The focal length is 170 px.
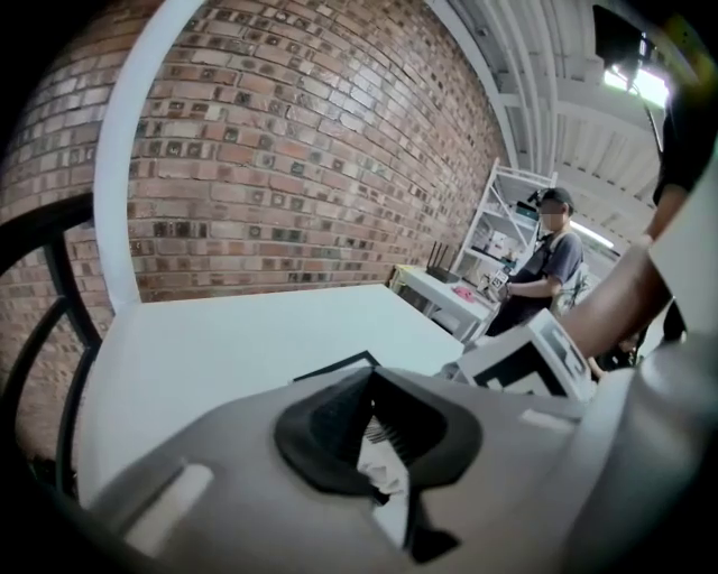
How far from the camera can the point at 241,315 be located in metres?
0.301

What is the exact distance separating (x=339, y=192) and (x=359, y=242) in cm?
26.6

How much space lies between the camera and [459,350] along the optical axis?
1.400 ft

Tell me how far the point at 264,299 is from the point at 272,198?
36.0cm

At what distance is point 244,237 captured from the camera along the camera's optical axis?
1.650 ft

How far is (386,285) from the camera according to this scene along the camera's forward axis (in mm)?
1131

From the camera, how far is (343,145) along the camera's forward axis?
1.754ft

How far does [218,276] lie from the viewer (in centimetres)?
50.0

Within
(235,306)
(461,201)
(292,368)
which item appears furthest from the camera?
(461,201)

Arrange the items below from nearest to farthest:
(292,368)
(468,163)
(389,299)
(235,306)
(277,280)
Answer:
1. (292,368)
2. (235,306)
3. (389,299)
4. (277,280)
5. (468,163)

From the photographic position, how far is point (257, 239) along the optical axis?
0.535 metres

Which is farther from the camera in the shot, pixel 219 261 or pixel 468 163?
pixel 468 163

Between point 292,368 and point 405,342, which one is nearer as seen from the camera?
point 292,368

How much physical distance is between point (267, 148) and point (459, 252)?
1.709 metres

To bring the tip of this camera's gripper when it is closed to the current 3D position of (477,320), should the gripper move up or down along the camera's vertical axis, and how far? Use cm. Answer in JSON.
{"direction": "down", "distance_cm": 12.6}

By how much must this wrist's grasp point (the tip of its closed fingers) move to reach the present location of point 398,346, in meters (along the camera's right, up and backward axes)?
(0.077, -0.095, -0.267)

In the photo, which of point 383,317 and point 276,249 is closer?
point 383,317

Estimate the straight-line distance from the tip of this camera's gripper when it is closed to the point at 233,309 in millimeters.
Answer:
342

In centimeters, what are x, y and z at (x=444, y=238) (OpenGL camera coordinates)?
(68.6, 38.1, -130.4)

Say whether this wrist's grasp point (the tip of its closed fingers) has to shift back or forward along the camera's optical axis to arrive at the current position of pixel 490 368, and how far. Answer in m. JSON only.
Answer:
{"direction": "back", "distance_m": 0.024}

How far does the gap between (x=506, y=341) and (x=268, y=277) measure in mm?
720

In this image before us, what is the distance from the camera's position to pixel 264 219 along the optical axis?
20.34 inches

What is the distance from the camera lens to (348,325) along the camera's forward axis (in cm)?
39.3

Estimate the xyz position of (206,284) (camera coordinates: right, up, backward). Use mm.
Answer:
(-562, -2, -484)

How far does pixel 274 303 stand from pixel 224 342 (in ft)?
0.495

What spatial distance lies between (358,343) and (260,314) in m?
0.218

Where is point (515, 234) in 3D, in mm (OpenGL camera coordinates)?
(1774, 569, -1524)
